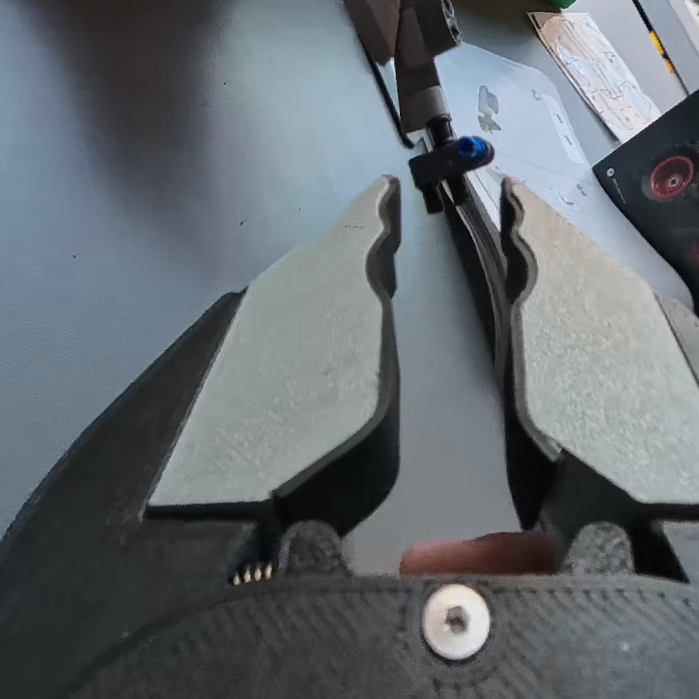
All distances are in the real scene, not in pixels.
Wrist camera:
line length the spot at pixel (420, 547) to the spot at pixel (157, 286) - 107 mm
line length the spot at pixel (59, 414) to the spot at pixel (275, 570) - 97 mm
line length the spot at pixel (527, 225) to the spot at pixel (308, 158) - 127 mm
closer to camera (the spot at pixel (308, 158) vs the spot at pixel (275, 570)) - the spot at pixel (275, 570)
depth of the spot at pixel (527, 225) - 106 mm
measured depth of the spot at pixel (157, 286) - 171 mm
